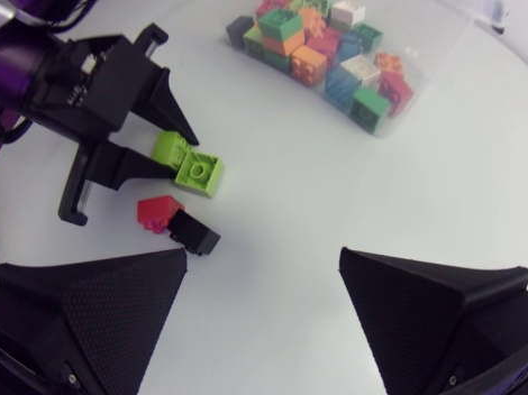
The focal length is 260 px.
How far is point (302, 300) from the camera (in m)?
0.187
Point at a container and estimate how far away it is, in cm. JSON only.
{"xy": [317, 24], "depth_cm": 18.2}
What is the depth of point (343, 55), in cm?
19.2
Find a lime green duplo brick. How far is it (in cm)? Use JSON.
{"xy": [202, 167], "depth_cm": 21.4}
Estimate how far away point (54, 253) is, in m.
0.218
